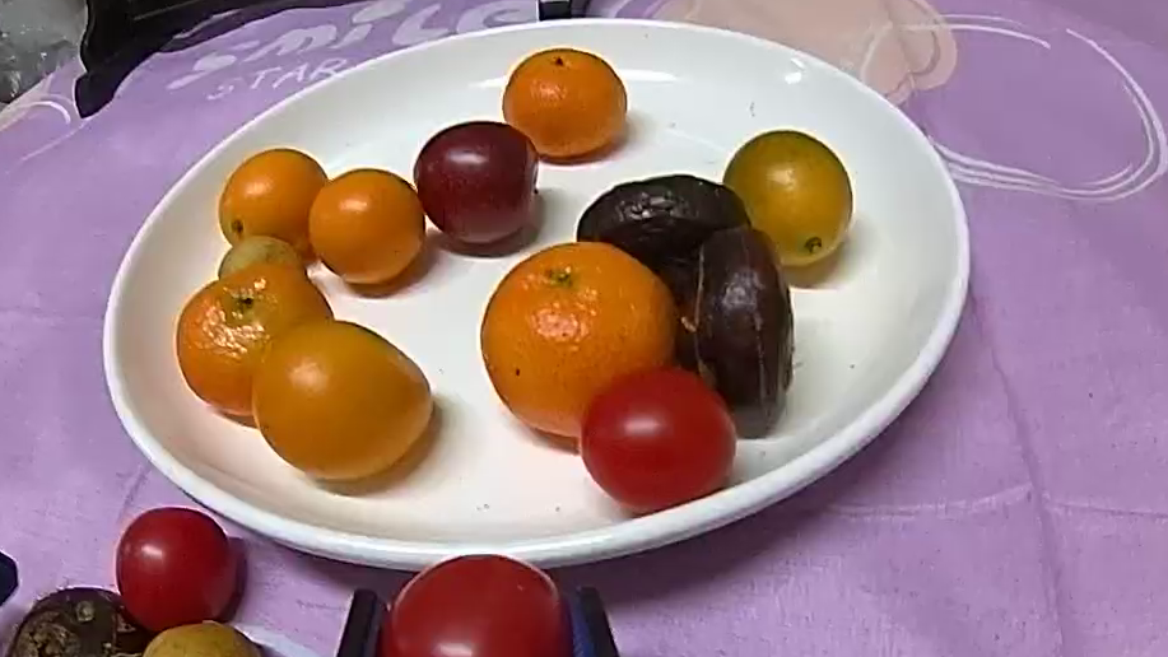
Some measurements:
### Would the purple cloth at (1111, 569) appear on the left or right if this photo were shown unmirrored?
right

### If the robot pushed the red tomato at (474, 643) sideways toward the dark wrinkly fruit at (743, 327), would it push to the right or left, as seen by the camera?
right

### If the red tomato at (474, 643) is towed to the right on screen, is it being pulled toward the dark wrinkly fruit at (743, 327)?
yes

